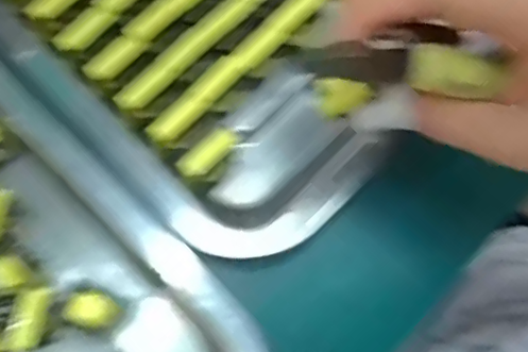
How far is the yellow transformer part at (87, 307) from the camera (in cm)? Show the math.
Edge pixels: (62, 309), (120, 309)
Physical span ≈ 2.4 cm
Span in pixels = 120 − 62 = 58 px
Focal length ≈ 630 px
Depth = focal length × physical span ÷ span in pixels = 630 × 2.4 ÷ 58 = 26.1 cm
